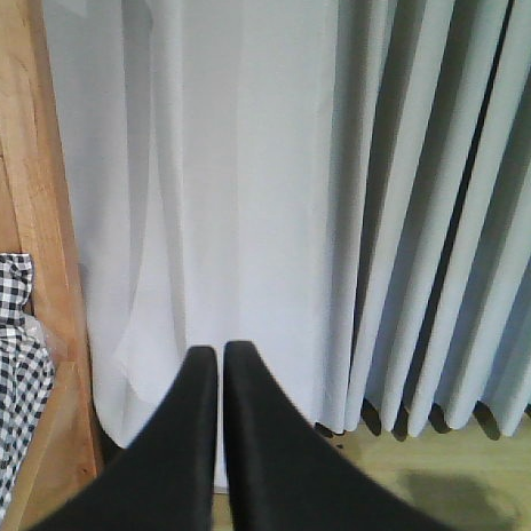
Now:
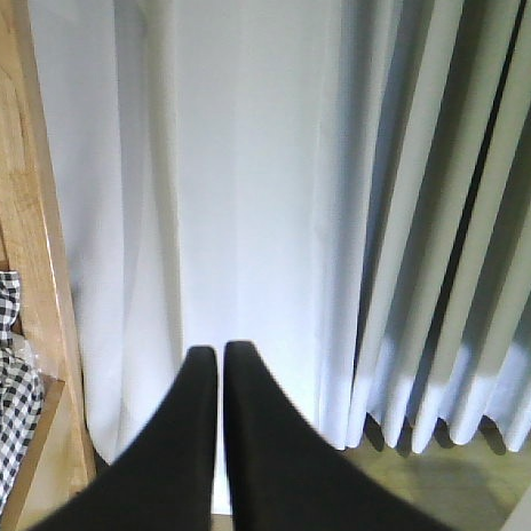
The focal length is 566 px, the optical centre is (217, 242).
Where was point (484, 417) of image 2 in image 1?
[478, 402]
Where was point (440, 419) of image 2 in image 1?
[435, 405]
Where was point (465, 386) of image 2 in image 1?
[458, 373]
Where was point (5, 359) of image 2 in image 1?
[17, 337]
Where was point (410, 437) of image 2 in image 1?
[406, 422]
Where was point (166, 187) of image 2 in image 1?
[171, 174]
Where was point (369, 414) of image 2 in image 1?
[366, 400]
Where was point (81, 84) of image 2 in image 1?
[90, 75]
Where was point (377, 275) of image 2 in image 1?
[373, 261]
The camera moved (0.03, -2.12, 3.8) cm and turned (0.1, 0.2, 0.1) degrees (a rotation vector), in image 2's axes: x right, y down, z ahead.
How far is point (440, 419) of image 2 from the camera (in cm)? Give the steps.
In image 1: (435, 405)
Lens distortion: small
With the camera's turn undone = (435, 405) rotated by (-0.1, -0.2, -0.1) degrees = (433, 405)
Shift in y = 405 - 419 = -14 px
Pixels from centre = 405 - 242 = 163 px
Depth = (focal length · move down - pixels from centre · move ahead) / shift = (566 · (-2.12) - 163 · 3.8) / (-14) = (-1199.92 - 619.4) / (-14) = -1819.32 / (-14) = 130.0 cm
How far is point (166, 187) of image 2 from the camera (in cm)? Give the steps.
In image 1: (171, 174)
Lens distortion: small
With the camera's turn undone = (171, 174) rotated by (-0.1, -0.2, -0.1) degrees = (169, 175)
Shift in y = 175 - 187 = -12 px
Pixels from centre = 175 - 242 = -67 px
Depth = (focal length · move down - pixels from centre · move ahead) / shift = (566 · (-2.12) - (-67) · 3.8) / (-12) = (-1199.92 - (-254.6)) / (-12) = -945.32 / (-12) = 78.8 cm
